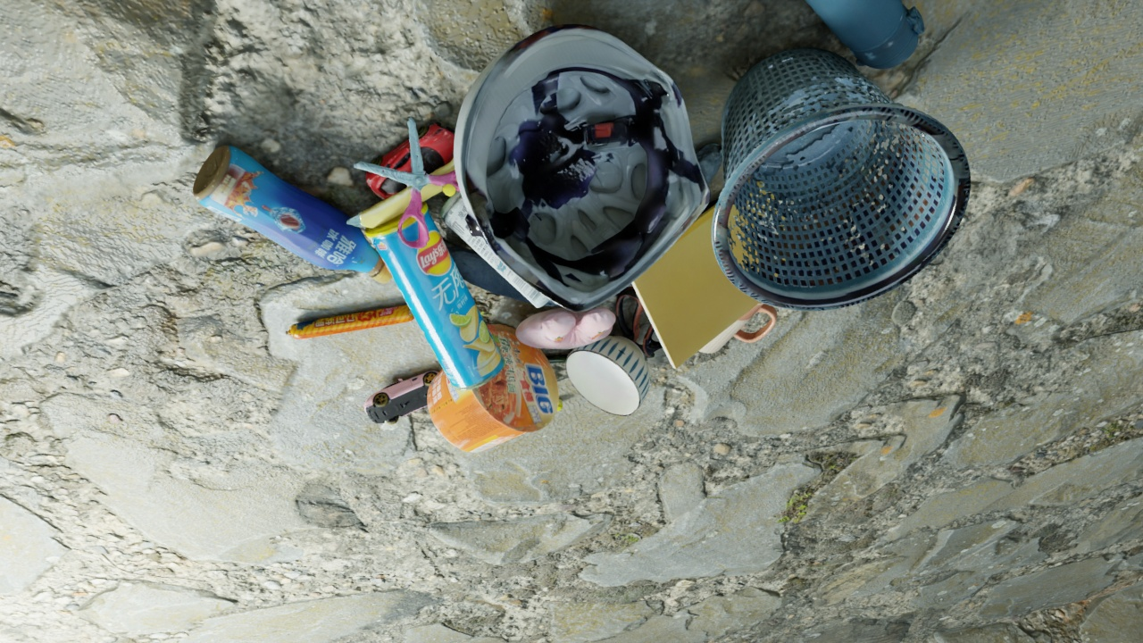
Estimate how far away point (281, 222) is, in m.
0.816
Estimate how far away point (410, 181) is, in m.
0.802
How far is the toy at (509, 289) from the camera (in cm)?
92.8
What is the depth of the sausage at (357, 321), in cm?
100.1
